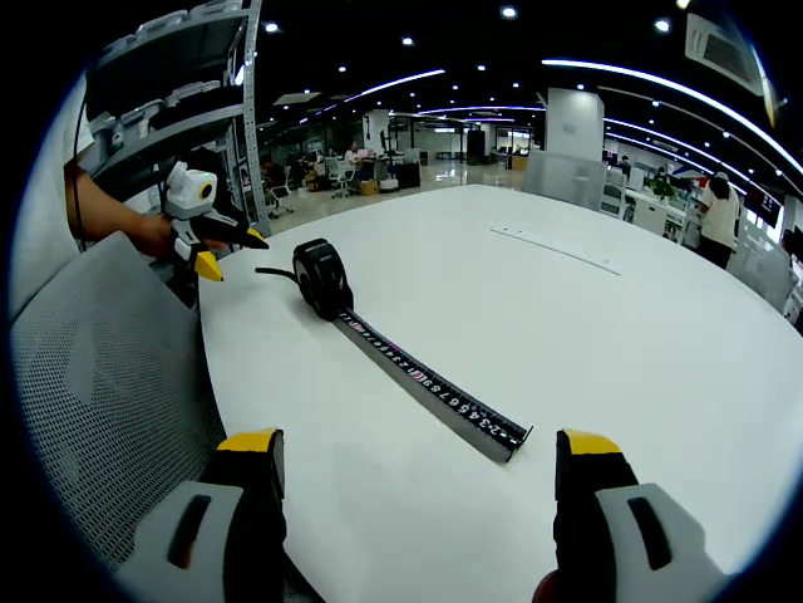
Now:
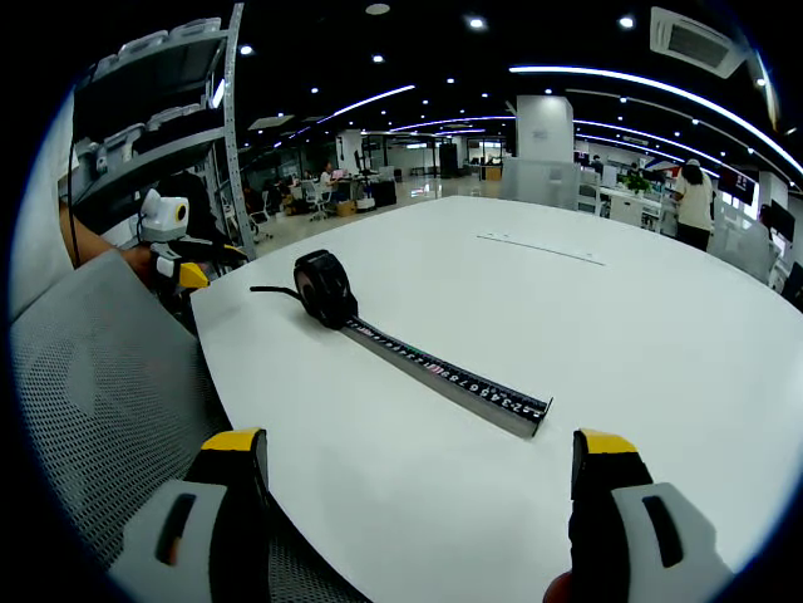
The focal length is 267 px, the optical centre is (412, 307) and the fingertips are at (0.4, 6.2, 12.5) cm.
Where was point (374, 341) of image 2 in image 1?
[364, 337]
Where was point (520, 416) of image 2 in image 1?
[496, 441]
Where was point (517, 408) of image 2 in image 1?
[494, 430]
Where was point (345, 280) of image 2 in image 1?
[341, 272]
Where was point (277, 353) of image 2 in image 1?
[273, 340]
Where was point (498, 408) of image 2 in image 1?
[475, 429]
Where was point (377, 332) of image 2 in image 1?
[368, 328]
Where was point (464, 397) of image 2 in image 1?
[444, 411]
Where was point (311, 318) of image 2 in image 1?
[308, 306]
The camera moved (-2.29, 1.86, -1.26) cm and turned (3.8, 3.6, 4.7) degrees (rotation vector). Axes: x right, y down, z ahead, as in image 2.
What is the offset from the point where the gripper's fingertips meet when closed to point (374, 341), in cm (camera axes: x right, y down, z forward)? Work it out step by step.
Same point in image 1: (364, 337)
Lens distortion: small
Corrected for the turn = (364, 337) rotated by (-3.8, -3.6, -4.7) degrees = (349, 360)
Shift in x = 349 - 374 = -25 px
Pixels from centre = 349 - 412 = -63 px
Depth = (focal length * move right - pixels from centre * move ahead) / shift = (267 * (-2.29) - (-63) * (-1.26)) / (-25) = (-611.43 - 79.38) / (-25) = -690.81 / (-25) = 27.6 cm
Right of the camera = (x - centre x) * depth / focal length = (374 - 412) * 27.6 / 267 = -3.9 cm
Down from the camera = (y - centre y) * depth / focal length = (341 - 307) * 27.6 / 267 = 3.5 cm
From the fingertips = (right, down, depth) - fingertips = (-3.9, 3.5, 27.6) - (0.4, 6.2, 12.5) = (-4.3, -2.7, 15.1) cm
Between the fingers? no
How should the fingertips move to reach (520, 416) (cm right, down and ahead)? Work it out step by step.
Same point in image 1: (496, 441)
Lens distortion: significant, but it mostly cancels in the depth
Corrected for the turn = (496, 441) rotated by (-3.8, -3.6, -4.7) degrees = (492, 454)
Shift in y = 454 - 416 = 38 px
Pixels from centre = 454 - 307 = 147 px
Depth = (focal length * move down - pixels from centre * move ahead) / shift = (267 * 1.86 - 147 * (-1.26)) / 38 = (496.62 - (-185.22)) / 38 = 681.84 / 38 = 17.9 cm
Right of the camera: about 8.2 cm
Down from the camera: about 8.3 cm
From the fingertips = (right, down, depth) - fingertips = (8.2, 8.3, 17.9) - (0.4, 6.2, 12.5) = (7.8, 2.1, 5.4) cm
Between the fingers? no
